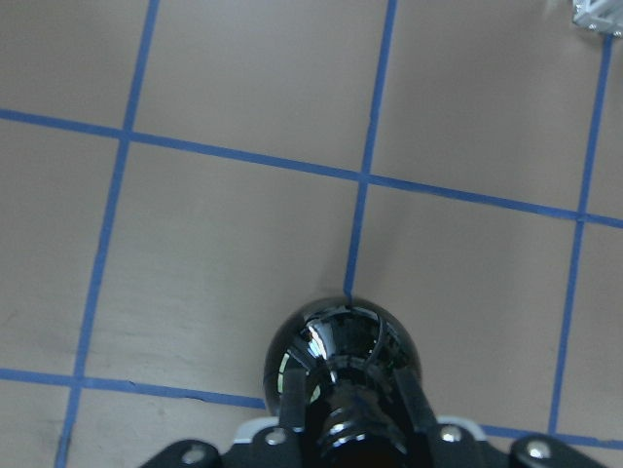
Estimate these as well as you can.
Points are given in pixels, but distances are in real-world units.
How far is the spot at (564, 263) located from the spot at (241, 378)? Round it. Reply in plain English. Just about 0.36 m.
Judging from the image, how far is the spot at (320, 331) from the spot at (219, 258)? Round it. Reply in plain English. I get 0.27 m.
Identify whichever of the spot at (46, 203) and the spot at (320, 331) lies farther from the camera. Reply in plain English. The spot at (46, 203), I'd say.
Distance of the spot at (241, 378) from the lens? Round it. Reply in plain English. Looks like 0.44 m.
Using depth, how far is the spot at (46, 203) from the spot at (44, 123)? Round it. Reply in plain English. Close to 0.08 m.
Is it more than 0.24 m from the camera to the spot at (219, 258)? Yes
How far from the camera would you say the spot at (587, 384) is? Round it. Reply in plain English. The depth is 0.48 m.
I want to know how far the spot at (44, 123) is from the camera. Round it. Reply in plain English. Close to 0.43 m.
